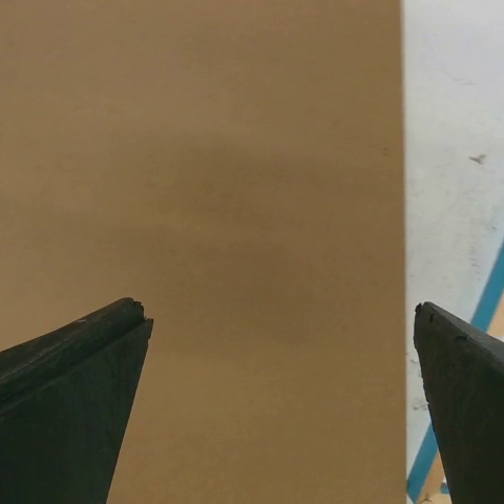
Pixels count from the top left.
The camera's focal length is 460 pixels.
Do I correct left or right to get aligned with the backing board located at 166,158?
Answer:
left
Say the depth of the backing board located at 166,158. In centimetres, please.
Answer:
28.3
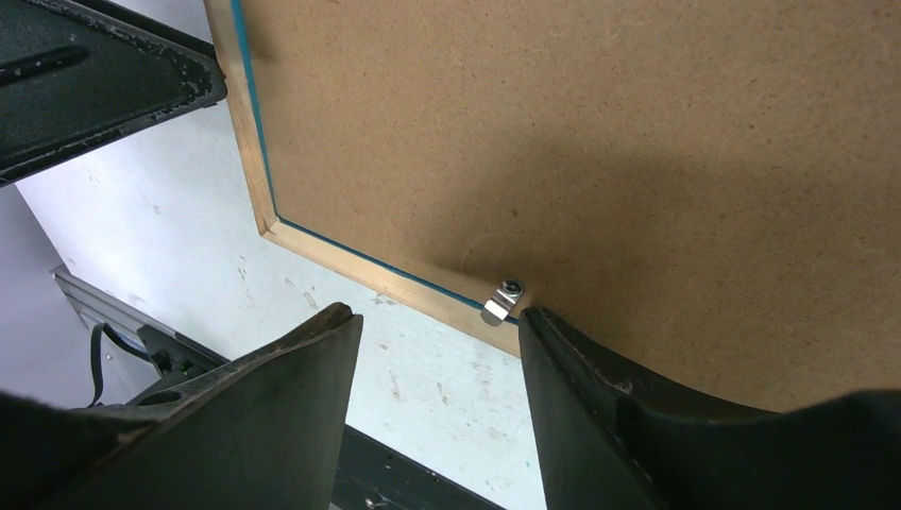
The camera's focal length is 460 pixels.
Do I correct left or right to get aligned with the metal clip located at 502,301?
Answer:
right
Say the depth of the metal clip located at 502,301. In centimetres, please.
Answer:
15.1
